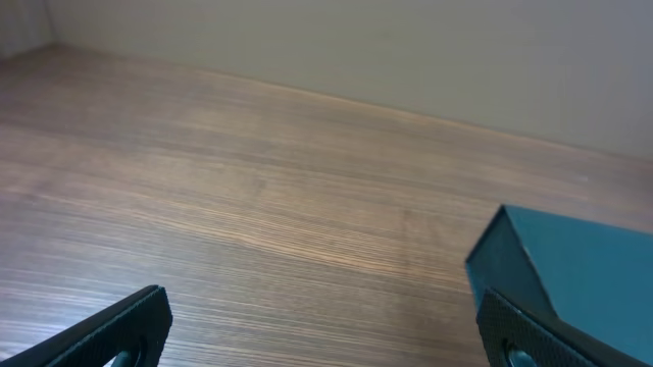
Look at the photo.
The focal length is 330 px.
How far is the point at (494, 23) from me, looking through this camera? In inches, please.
Estimated at 20.1in.
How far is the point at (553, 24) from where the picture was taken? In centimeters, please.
Depth: 50.2cm.
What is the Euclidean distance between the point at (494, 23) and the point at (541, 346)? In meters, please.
About 0.566m, straight-line.
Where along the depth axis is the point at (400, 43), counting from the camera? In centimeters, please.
It's roughly 54.2cm from the lens.
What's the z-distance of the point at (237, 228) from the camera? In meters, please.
I'd say 0.320m.
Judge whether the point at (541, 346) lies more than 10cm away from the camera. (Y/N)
N
